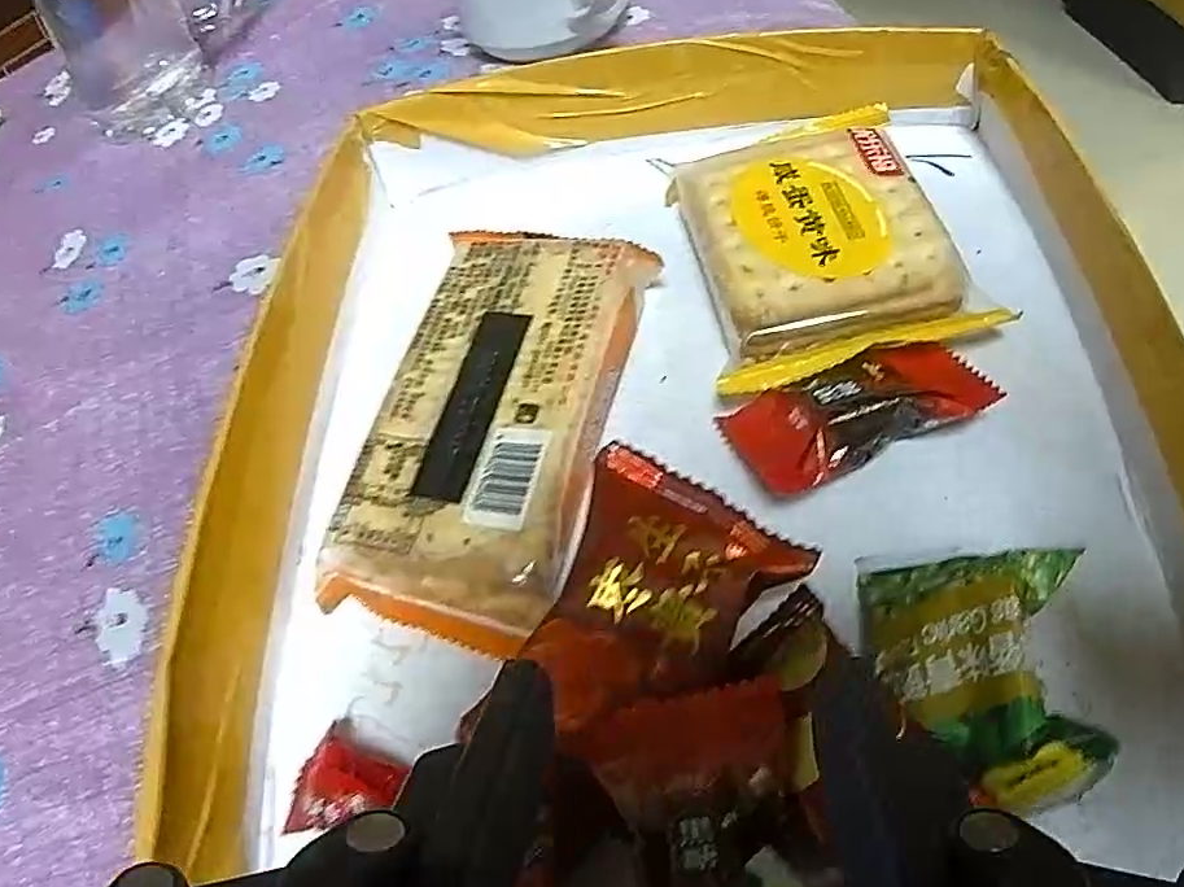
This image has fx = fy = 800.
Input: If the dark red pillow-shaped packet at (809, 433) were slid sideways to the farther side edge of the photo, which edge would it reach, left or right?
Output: Left
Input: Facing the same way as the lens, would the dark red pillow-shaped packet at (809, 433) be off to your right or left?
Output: Right
